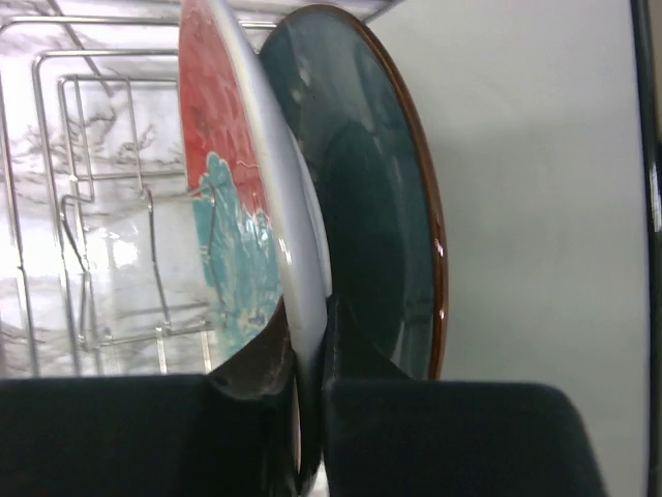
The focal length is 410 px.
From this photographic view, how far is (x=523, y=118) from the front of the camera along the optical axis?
0.487 ft

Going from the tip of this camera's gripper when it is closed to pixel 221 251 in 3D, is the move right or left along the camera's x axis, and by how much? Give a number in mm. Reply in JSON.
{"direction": "left", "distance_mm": 64}

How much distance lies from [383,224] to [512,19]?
90 mm

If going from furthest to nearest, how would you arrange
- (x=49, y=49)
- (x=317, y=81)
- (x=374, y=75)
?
1. (x=49, y=49)
2. (x=317, y=81)
3. (x=374, y=75)

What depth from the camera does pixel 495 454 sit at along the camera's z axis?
1.20 inches

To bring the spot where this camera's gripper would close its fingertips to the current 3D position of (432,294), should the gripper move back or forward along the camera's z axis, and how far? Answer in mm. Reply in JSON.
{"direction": "back", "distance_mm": 33}

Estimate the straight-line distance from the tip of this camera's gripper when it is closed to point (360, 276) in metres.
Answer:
0.019

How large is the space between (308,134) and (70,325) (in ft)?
0.747

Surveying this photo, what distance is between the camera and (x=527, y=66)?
14.4 centimetres

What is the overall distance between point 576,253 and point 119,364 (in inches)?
11.64

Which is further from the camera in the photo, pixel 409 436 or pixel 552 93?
pixel 552 93

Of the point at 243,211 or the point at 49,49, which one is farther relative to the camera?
the point at 49,49

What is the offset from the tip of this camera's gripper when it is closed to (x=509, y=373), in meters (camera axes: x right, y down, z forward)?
(0.078, 0.031, 0.016)

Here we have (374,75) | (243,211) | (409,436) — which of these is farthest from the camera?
(243,211)

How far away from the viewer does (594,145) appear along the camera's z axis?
13.1cm

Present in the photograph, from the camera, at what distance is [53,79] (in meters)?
0.272

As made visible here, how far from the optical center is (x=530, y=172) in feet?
0.491

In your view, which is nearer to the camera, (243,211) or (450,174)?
(450,174)

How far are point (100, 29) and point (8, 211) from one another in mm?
139

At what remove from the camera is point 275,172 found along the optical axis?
0.092 metres

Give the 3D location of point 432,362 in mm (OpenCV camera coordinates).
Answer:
(29, 33, 120)

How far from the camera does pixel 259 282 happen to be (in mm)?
202

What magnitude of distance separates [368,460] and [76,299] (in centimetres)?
31.3

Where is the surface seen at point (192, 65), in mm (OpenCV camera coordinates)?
(-68, -89, 193)

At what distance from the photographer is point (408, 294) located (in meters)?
0.127

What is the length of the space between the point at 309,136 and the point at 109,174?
0.597 feet

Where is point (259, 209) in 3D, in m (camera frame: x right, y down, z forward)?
(-0.033, -0.018, 0.181)
